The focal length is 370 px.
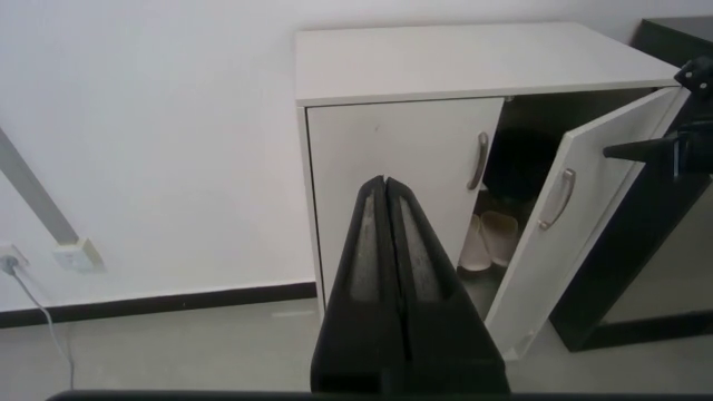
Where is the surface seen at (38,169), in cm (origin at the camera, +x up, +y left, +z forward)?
(8.0, 71.2, 82.0)

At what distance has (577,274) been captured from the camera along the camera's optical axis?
3.355 ft

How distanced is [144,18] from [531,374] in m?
1.305

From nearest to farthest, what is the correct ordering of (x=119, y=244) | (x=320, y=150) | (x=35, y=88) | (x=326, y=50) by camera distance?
(x=320, y=150) → (x=326, y=50) → (x=35, y=88) → (x=119, y=244)

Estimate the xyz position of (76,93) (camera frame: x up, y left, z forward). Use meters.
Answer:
(0.224, 0.554, 0.725)

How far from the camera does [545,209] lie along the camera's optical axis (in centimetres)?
52.9

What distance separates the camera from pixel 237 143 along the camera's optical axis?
83.4 centimetres

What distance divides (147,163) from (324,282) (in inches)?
20.20

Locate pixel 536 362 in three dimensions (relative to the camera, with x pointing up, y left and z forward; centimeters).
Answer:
(-47.7, -54.9, 110.8)

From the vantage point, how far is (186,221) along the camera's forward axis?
0.962 m

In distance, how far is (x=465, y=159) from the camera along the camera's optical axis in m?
0.554

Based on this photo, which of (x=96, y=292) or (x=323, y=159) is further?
(x=96, y=292)

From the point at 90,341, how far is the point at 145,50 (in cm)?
92.1

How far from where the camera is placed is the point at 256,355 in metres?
1.087

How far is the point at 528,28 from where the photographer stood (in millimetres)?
710

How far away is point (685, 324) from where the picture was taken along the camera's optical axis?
1.116 metres

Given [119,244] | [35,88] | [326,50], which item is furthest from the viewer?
[119,244]

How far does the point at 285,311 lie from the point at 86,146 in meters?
0.710

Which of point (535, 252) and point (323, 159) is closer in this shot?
point (323, 159)

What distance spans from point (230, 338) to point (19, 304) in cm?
63.1

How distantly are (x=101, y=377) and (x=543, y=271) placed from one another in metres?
1.199

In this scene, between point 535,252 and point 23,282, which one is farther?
point 23,282

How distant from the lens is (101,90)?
2.388ft
